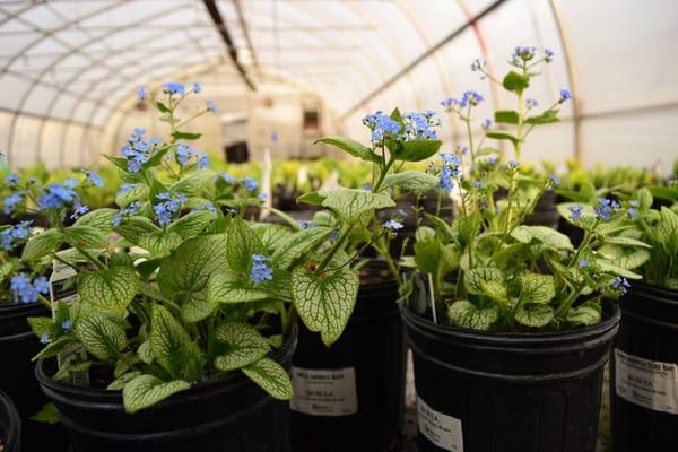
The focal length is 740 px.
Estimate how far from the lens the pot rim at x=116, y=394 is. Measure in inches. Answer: roughly 24.0 inches
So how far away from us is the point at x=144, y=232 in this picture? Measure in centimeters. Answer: roughly 65.1 centimeters
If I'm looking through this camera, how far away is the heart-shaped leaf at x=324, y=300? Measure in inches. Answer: roughly 24.4 inches
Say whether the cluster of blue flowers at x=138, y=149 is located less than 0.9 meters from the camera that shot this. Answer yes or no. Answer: yes
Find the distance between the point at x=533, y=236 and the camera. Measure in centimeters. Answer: roughly 77.3 centimeters
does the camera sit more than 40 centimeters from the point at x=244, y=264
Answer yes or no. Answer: yes
